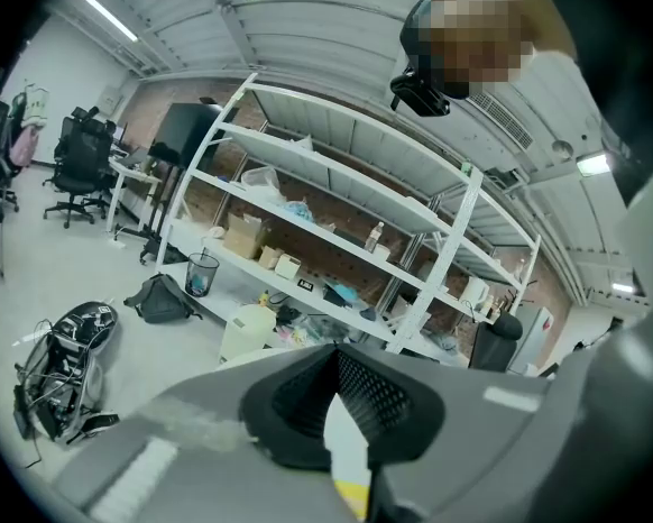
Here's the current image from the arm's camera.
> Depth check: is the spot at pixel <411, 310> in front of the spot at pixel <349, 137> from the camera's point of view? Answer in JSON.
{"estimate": true}
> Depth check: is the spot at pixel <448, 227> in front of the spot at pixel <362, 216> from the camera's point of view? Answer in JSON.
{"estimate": true}
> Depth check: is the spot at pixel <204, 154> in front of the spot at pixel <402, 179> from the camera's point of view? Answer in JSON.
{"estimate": true}
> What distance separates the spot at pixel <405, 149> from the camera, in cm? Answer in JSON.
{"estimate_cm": 98.4}
